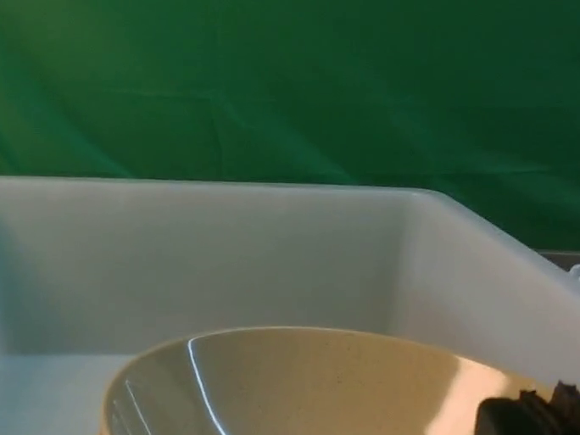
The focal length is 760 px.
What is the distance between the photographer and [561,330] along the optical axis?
1.320 ft

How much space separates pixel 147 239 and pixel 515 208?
33.2 centimetres

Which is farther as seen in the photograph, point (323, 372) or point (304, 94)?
point (304, 94)

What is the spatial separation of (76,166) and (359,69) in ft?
0.846

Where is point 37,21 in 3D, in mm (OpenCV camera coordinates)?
(-208, -161, 635)

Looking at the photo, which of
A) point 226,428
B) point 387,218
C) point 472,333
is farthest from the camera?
point 387,218

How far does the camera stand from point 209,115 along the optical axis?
2.179 ft

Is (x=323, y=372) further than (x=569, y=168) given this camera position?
No

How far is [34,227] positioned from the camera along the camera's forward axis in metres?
0.615

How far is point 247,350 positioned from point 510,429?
307mm

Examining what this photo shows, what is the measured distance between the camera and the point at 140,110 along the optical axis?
658 millimetres

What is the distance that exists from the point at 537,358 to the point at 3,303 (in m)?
0.423

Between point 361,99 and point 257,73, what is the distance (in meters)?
0.093

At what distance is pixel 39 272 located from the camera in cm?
62.3

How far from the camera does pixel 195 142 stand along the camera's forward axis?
0.669 m

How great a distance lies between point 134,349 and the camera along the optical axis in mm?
643

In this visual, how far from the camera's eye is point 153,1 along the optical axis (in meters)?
0.638

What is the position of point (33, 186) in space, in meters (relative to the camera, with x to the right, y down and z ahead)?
(-0.206, -0.025, 0.611)

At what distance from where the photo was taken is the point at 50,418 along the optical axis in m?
0.527

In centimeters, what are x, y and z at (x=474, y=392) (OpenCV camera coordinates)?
(9.3, 8.9, 39.0)

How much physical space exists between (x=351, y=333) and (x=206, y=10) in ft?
1.109

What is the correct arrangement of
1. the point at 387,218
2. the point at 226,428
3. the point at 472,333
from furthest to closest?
the point at 387,218
the point at 472,333
the point at 226,428
